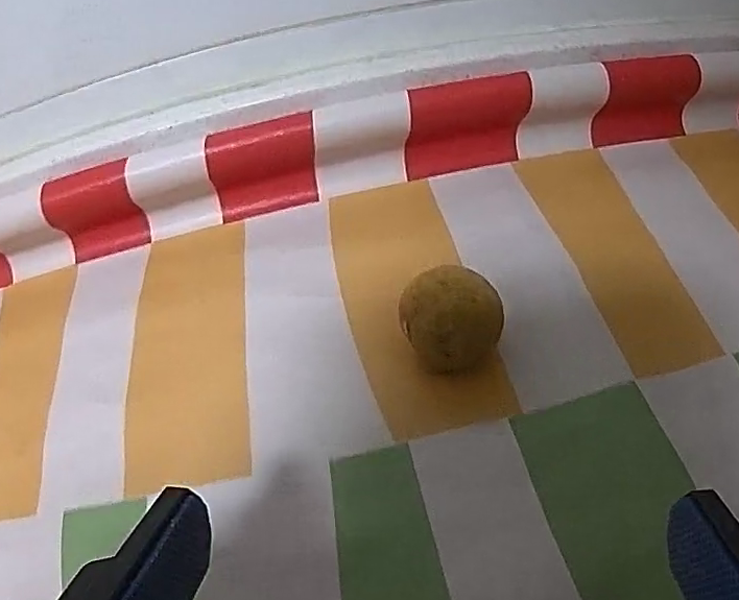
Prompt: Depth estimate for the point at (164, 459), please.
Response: Around 16.9 centimetres

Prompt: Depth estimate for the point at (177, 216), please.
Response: Around 23.4 centimetres

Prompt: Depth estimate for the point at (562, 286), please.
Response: Around 19.3 centimetres

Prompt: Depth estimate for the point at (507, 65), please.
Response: Around 21.8 centimetres

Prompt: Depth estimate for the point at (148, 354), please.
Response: Around 19.8 centimetres

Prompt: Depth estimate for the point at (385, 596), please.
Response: Around 13.4 centimetres

